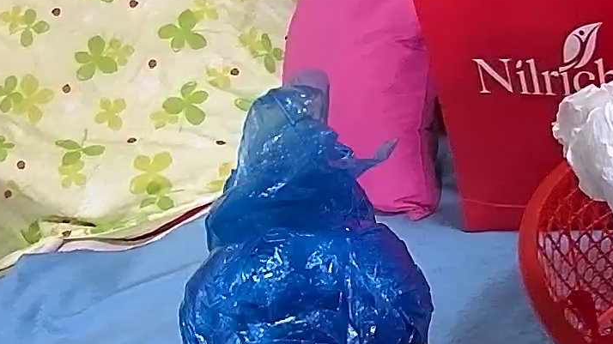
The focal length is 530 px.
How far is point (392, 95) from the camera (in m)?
0.580
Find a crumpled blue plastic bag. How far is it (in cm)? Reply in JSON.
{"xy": [306, 316], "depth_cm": 10.4}
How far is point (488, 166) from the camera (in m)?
0.476
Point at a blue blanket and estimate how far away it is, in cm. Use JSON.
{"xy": [78, 341], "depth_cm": 66.6}
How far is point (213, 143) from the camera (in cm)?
102.7
